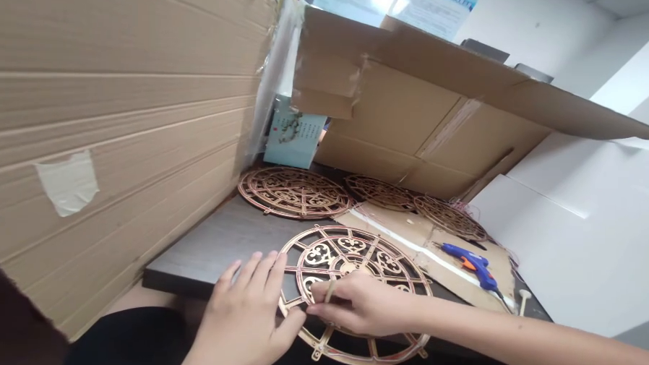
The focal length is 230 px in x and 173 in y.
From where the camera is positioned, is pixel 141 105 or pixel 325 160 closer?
pixel 141 105

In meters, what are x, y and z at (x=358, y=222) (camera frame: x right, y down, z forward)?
(0.079, 0.119, 0.522)

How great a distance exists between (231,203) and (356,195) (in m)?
0.325

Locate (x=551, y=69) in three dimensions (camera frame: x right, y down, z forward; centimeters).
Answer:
(186.9, -123.4, 163.6)

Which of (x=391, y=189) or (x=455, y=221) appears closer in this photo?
(x=455, y=221)

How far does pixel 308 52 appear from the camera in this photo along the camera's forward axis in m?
0.547

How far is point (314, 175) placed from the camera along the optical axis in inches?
27.56

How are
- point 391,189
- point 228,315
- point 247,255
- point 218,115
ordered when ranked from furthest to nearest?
point 391,189
point 247,255
point 218,115
point 228,315

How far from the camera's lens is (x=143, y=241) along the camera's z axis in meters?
0.296

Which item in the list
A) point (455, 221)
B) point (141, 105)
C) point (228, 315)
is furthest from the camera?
point (455, 221)

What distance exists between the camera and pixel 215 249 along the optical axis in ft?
1.171

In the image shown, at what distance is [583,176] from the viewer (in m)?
0.514

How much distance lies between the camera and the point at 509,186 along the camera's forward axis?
69.5cm

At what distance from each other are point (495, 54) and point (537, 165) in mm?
1654

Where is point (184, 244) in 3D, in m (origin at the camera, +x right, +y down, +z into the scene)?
(-0.194, 0.114, 0.355)

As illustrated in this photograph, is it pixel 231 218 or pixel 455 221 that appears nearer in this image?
pixel 231 218

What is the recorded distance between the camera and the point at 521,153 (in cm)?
70.2

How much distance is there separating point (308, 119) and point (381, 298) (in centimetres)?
56.3

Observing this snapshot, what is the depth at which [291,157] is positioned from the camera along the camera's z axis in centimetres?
71.8

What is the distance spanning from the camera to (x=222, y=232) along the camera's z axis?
1.290ft

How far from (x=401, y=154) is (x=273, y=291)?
647 millimetres

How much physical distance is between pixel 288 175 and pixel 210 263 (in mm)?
351

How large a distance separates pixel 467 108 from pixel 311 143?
0.485m
